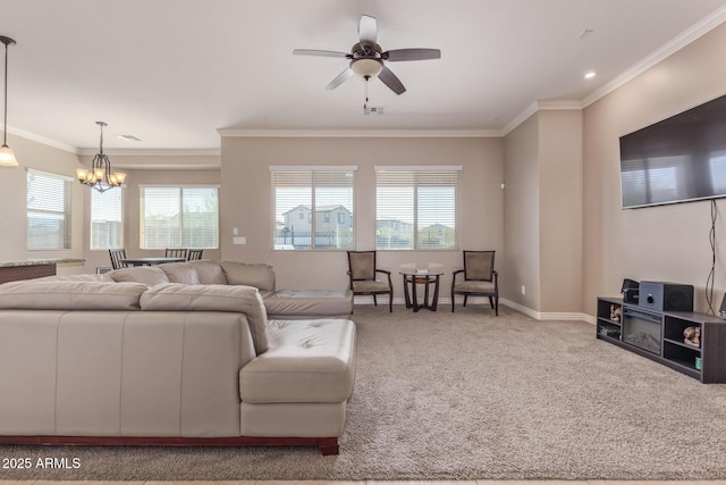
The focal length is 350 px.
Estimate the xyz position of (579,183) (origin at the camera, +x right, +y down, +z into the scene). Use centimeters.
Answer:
(286, -78, 466)

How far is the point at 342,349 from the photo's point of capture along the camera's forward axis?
191cm

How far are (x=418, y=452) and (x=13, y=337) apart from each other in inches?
81.1

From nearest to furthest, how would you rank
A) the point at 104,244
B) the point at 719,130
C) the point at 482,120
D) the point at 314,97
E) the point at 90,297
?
the point at 90,297
the point at 719,130
the point at 314,97
the point at 482,120
the point at 104,244

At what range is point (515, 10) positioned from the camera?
2818 millimetres

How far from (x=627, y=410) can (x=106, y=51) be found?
5.22m

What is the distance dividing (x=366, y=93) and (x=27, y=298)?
377 centimetres

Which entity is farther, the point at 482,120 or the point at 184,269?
the point at 482,120

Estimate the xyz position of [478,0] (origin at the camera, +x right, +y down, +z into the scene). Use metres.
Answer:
(0.88, -1.86, 2.70)

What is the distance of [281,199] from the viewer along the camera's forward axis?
19.5 ft

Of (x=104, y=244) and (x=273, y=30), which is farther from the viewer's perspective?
(x=104, y=244)

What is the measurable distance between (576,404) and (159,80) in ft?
16.6

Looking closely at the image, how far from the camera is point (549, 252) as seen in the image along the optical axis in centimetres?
470

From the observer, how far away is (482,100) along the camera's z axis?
15.3 ft

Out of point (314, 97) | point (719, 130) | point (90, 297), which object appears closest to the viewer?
point (90, 297)

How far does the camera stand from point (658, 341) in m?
3.12

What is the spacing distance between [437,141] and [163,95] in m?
4.05

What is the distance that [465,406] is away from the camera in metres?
2.27

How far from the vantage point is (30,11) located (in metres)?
2.79

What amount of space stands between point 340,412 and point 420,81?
3.69 meters

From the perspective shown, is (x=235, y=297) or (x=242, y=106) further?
(x=242, y=106)

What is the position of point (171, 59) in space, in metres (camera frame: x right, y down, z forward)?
(-1.95, -1.86, 3.58)

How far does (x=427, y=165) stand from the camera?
19.4 feet
